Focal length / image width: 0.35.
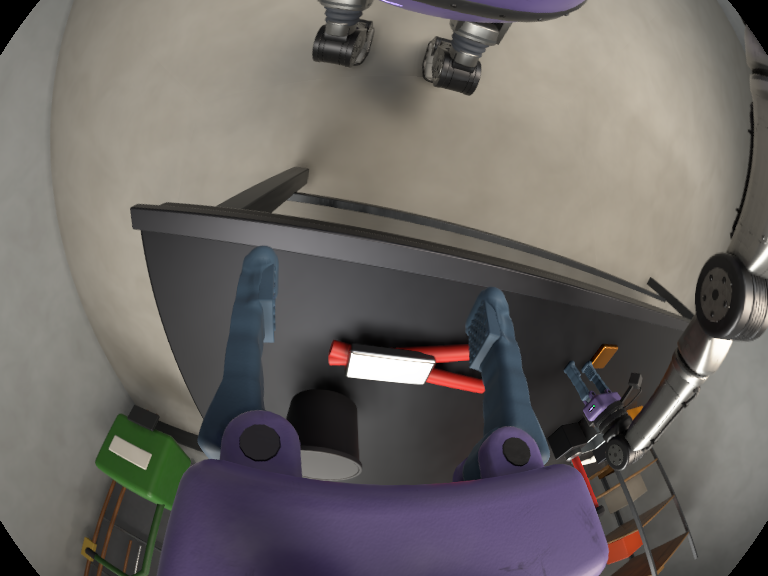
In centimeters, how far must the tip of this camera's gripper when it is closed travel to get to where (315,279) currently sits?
22.1

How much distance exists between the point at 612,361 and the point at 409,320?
57.4 centimetres

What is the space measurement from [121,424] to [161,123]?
2.114 meters

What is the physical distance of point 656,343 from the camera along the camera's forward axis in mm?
494

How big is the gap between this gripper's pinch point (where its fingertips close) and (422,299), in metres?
0.234

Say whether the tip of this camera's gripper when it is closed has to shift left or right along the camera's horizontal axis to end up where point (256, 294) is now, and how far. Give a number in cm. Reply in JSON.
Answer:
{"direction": "left", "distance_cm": 4.5}

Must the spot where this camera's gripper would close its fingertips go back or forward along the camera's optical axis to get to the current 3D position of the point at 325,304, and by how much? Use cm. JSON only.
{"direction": "forward", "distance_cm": 22.4}

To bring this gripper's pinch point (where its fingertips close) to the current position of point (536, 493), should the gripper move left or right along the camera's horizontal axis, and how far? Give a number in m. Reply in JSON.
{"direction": "right", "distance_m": 0.032}

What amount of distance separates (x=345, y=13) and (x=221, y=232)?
0.610 meters

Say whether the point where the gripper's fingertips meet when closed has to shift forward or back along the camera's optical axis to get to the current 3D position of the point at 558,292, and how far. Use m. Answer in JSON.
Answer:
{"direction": "forward", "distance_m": 0.221}

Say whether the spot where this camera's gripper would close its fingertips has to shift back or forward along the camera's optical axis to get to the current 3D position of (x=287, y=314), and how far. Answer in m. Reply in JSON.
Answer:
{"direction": "forward", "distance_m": 0.231}

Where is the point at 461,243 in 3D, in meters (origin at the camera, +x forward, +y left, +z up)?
(1.240, -0.369, 0.212)

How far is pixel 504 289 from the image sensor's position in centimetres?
34.9

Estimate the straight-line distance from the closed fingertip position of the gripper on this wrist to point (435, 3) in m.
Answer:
0.331

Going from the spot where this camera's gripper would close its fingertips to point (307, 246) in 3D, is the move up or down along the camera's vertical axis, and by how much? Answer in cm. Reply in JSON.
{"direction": "up", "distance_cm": 4.9}

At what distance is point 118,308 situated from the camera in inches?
52.84

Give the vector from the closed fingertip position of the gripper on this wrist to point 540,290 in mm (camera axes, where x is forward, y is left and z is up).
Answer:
(217, -233, -3)

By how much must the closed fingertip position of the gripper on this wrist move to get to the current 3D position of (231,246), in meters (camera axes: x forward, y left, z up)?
(0.171, 0.194, 0.054)

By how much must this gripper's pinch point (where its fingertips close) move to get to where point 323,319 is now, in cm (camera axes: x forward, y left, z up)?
(23.8, 8.3, -4.4)

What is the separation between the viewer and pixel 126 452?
3.397ft
